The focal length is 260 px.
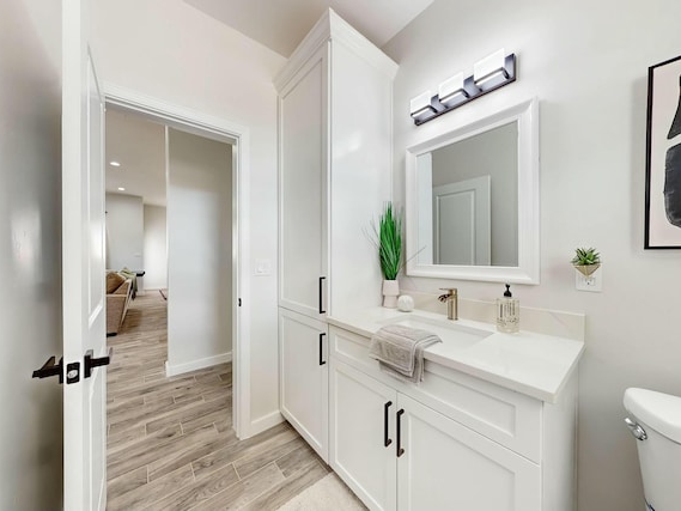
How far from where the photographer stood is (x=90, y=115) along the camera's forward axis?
0.92 meters

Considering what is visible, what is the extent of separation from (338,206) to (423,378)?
1022 millimetres

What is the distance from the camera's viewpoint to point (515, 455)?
2.48 ft

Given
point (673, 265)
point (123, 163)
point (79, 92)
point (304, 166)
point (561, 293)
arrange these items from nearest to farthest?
point (79, 92)
point (673, 265)
point (561, 293)
point (304, 166)
point (123, 163)

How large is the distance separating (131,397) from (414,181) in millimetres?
2969

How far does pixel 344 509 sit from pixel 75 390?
1.31 metres

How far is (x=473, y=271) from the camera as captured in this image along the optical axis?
1444 millimetres

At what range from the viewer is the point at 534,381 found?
2.39 ft

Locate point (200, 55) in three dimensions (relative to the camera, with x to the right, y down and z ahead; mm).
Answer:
(-897, -1289, 1727)

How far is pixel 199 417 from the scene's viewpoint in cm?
210

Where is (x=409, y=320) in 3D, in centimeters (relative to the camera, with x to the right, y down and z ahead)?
(42, 39, 158)

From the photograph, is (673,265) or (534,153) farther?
(534,153)

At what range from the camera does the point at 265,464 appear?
1626 millimetres

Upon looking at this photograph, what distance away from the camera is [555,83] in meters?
1.15

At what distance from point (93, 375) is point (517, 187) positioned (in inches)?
76.4

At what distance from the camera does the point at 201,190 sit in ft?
9.91

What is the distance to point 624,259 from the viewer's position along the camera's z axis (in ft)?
3.23

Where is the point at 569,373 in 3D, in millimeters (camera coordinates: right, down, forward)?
(734, 379, 821)

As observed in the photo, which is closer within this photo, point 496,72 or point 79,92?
point 79,92

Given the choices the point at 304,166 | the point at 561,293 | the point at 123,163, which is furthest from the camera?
the point at 123,163

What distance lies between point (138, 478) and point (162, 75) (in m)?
2.33

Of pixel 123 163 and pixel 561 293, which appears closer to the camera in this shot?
pixel 561 293

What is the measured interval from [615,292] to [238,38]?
260cm
